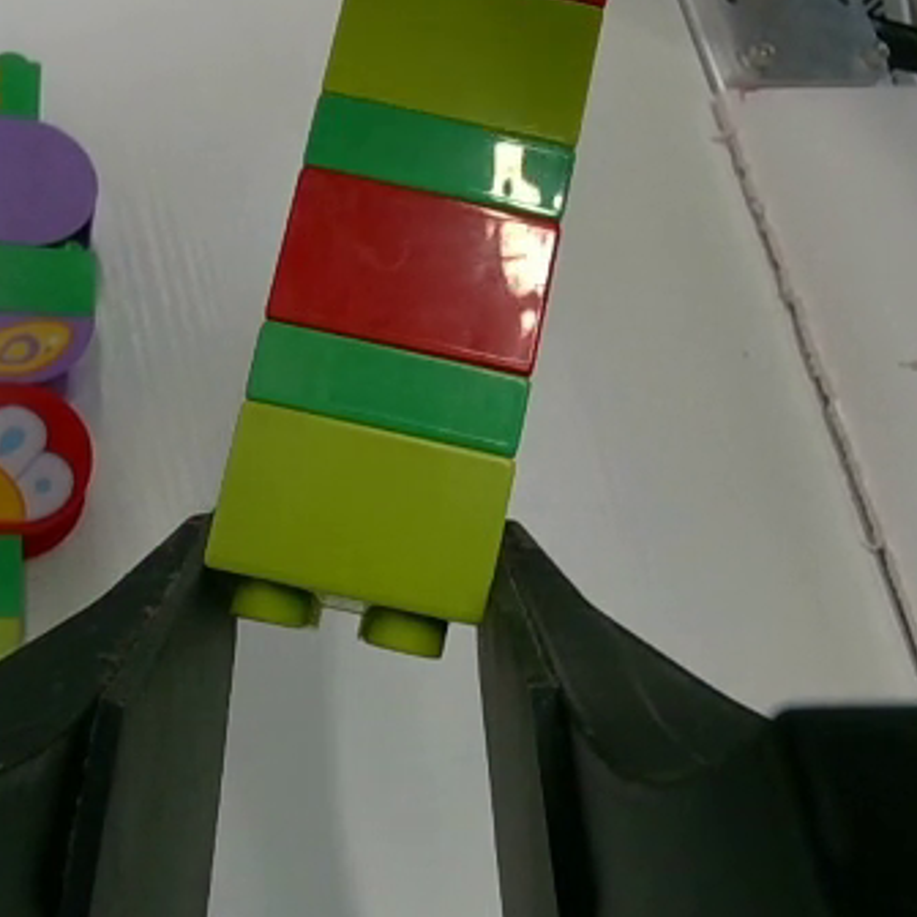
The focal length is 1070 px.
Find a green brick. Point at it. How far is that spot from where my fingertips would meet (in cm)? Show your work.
Where the fingertips would meet: at (357, 548), depth ≈ 14.9 cm
Green brick: at (315, 372), depth ≈ 12.2 cm
Forward = object depth - fingertip depth = 12.2 - 14.9 = -2.7 cm
Right of the fingertips ≈ -0.4 cm
Down from the fingertips ≈ -2.3 cm
Distance = √(forward² + right² + down²) = √((-2.7)² + (-0.4)² + (-2.3)²) = 3.6 cm
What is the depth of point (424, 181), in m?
0.126
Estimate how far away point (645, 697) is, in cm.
8.5
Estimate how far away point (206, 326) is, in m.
0.318
